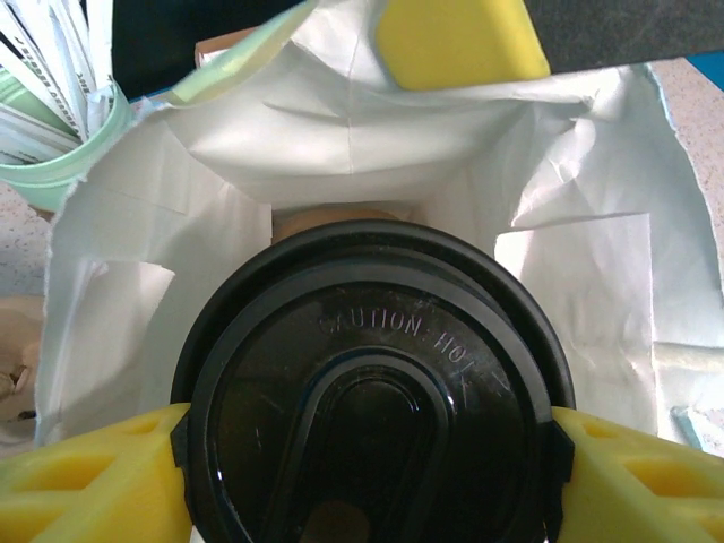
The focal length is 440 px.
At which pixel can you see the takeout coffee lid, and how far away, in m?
[373, 390], 0.084 m

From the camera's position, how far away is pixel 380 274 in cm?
8.2

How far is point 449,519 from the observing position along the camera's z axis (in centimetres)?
8.3

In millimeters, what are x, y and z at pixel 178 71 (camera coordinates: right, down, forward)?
(-222, -241, 528)

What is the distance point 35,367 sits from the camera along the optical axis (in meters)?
0.33

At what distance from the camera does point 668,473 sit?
0.07 meters

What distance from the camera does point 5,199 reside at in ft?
1.48

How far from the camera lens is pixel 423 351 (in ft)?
0.28

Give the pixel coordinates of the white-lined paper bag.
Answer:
[339, 147]

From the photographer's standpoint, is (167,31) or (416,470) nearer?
(416,470)

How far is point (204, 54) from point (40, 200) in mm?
245

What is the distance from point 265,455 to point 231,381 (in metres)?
0.01

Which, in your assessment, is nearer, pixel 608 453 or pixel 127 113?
pixel 608 453

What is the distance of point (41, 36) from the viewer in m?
0.28

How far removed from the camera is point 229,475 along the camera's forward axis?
83mm

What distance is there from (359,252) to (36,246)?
18.31 inches

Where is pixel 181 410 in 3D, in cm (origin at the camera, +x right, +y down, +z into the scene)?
(-3.6, 2.7, 8.6)

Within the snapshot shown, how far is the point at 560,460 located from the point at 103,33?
0.34 meters

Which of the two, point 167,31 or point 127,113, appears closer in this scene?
point 127,113
